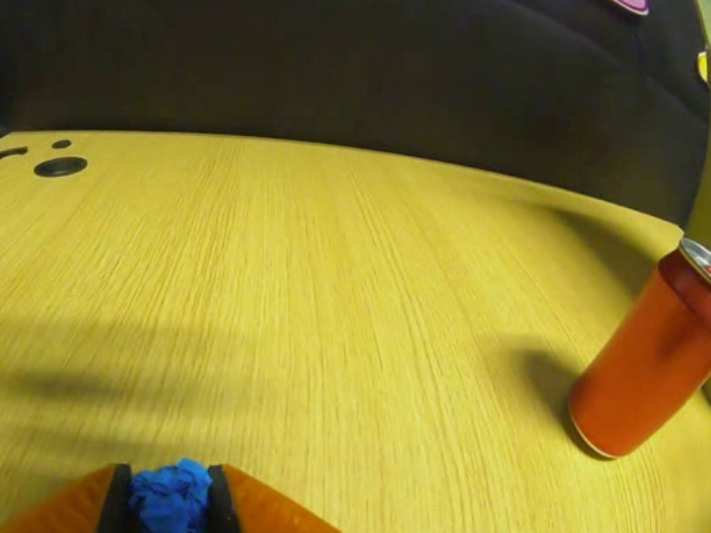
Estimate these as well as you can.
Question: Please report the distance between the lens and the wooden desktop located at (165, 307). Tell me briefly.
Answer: Around 8.4 inches.

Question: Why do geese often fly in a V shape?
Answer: Flying in a V helps geese save energy by riding on the air pushed up by the bird in front.

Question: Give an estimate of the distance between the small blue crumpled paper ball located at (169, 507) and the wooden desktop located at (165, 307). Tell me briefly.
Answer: About 5.3 inches apart.

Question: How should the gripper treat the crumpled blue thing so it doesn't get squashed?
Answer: Hold it with a light grip.

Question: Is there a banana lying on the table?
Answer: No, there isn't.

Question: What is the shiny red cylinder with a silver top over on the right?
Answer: A drink can

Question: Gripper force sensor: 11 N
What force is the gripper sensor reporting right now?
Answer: 11 N

